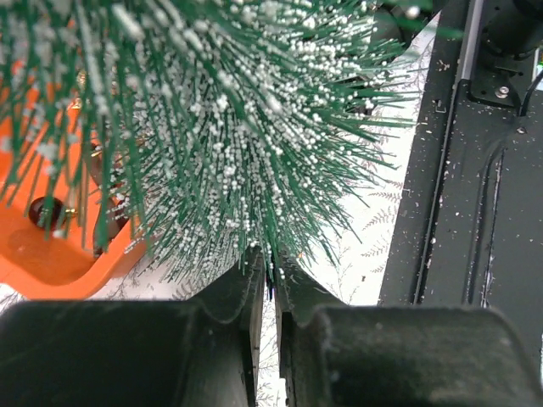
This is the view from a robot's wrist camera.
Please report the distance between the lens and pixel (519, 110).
approx. 40.3cm
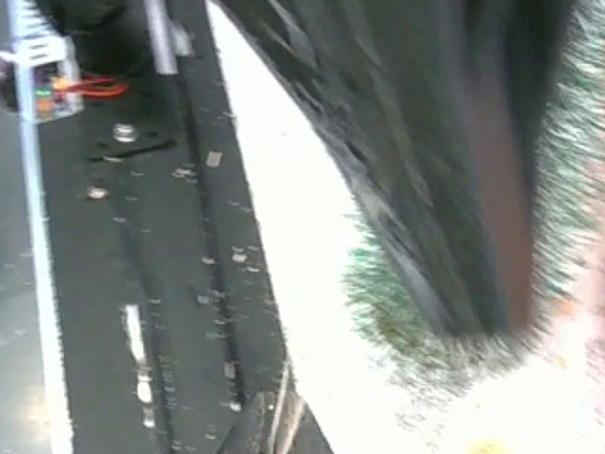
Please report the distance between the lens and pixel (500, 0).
approx. 9.9cm
